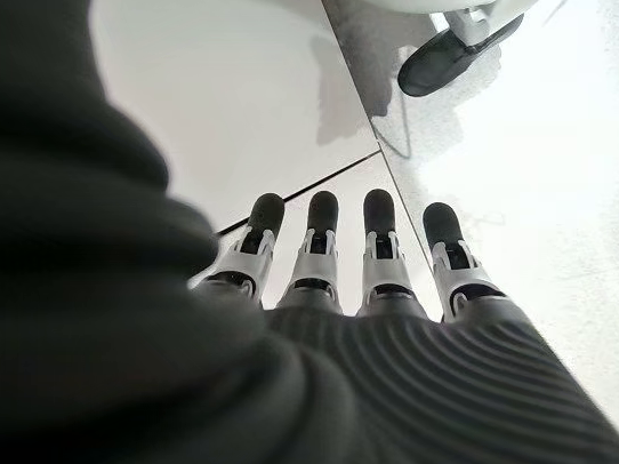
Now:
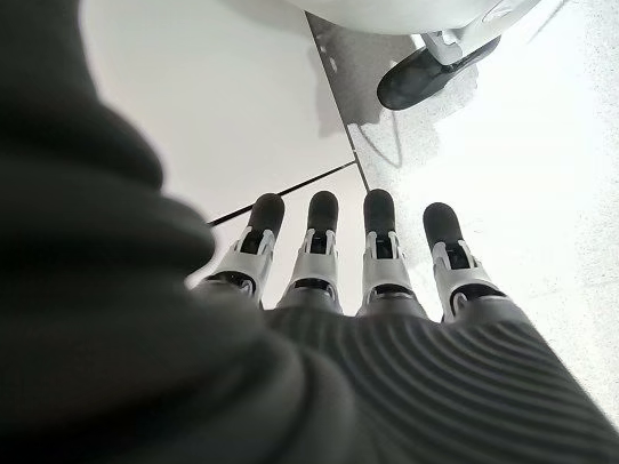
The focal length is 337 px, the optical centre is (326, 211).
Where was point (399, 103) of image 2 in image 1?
[420, 89]
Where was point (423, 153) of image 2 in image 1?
[447, 139]
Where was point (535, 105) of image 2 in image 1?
[563, 82]
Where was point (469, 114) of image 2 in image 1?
[494, 96]
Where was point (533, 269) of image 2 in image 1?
[568, 251]
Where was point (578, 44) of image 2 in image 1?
[606, 16]
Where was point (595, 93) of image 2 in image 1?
out of view
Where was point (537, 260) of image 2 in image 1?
[571, 241]
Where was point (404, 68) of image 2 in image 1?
[425, 52]
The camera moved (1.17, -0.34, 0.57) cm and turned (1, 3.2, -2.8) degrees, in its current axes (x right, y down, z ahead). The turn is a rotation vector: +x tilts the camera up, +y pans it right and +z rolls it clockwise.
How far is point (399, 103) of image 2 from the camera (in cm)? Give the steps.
Match in image 1: (420, 89)
Lens distortion: small
Without the rotation = (420, 89) rotated by (-1, -3.2, 2.8) degrees = (405, 101)
Parallax in x = 405 - 399 = 6 px, too small to triangulate
Depth by eye: about 52.0 cm
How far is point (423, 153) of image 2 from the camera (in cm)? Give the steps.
Match in image 1: (447, 139)
Lens distortion: small
Without the rotation = (447, 139) rotated by (-1, -3.2, 2.8) degrees = (429, 152)
Parallax in x = 429 - 423 = 6 px, too small to triangulate
Depth by eye: about 56.8 cm
